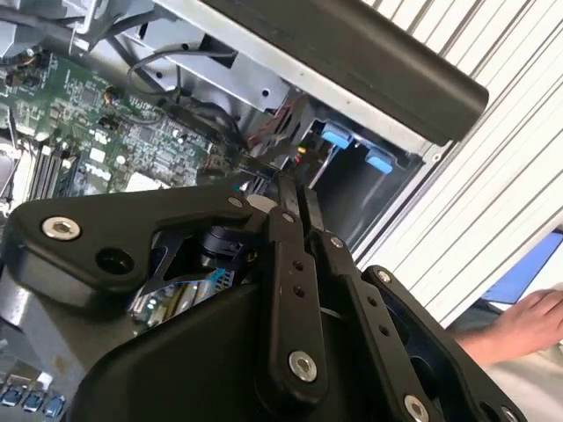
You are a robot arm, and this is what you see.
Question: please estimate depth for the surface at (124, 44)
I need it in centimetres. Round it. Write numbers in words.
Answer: thirty-one centimetres

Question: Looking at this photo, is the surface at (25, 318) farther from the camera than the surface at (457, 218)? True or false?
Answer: false

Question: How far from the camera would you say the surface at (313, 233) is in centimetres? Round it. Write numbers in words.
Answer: thirteen centimetres

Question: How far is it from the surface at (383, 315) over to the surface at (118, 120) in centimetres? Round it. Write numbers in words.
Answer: thirty-three centimetres

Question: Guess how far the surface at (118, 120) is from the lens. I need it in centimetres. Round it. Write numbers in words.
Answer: thirty-four centimetres

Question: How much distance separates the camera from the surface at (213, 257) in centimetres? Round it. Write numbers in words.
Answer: eleven centimetres

